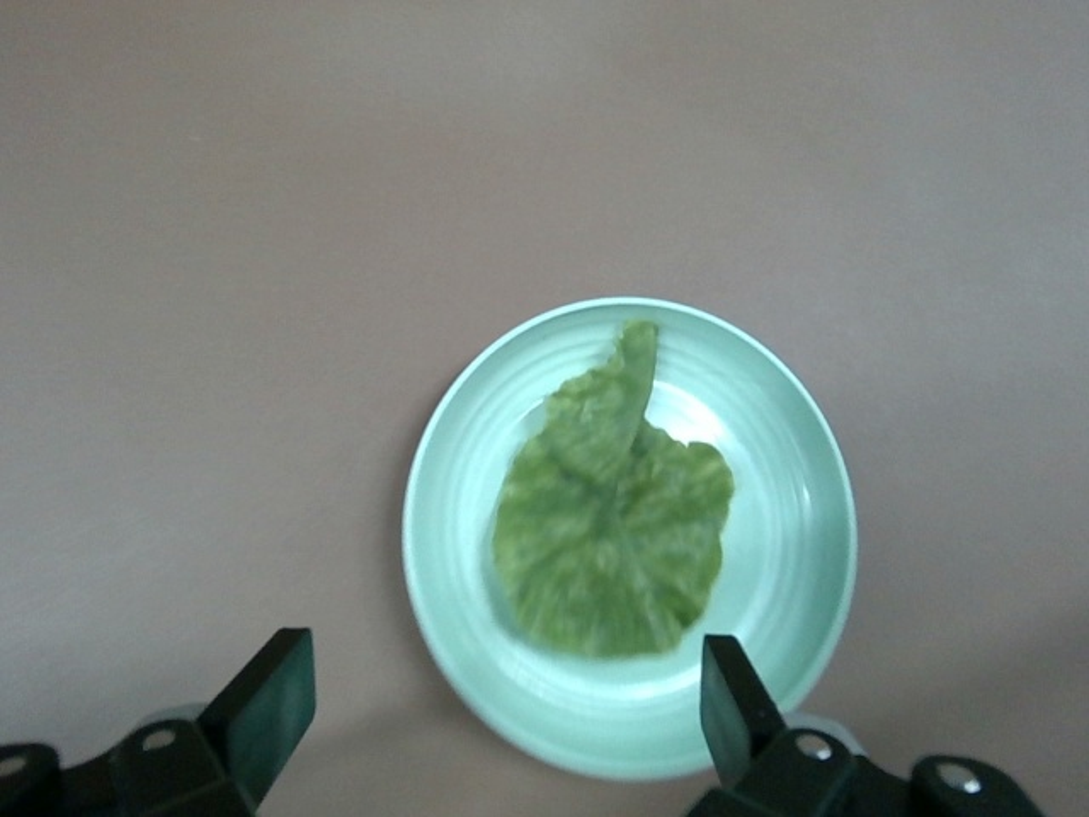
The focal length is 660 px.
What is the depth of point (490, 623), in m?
0.275
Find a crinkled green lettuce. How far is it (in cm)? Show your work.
Position in the image: (610, 518)
Opposite edges: (590, 655), (644, 321)
Span in pixels = sqrt((644 - 590)^2 + (655 - 321)^2) = 338 px
Physical span: about 14.6 cm
Distance from the camera = focal length * physical span / span in pixels = 660 * 14.6 / 338 = 28.5 cm
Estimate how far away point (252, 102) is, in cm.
30.2
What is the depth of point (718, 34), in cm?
35.5
